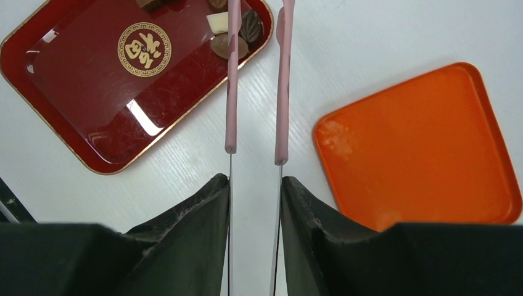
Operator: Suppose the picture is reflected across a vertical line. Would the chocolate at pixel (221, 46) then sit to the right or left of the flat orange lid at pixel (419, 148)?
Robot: right
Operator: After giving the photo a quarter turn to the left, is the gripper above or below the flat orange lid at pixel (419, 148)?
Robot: below
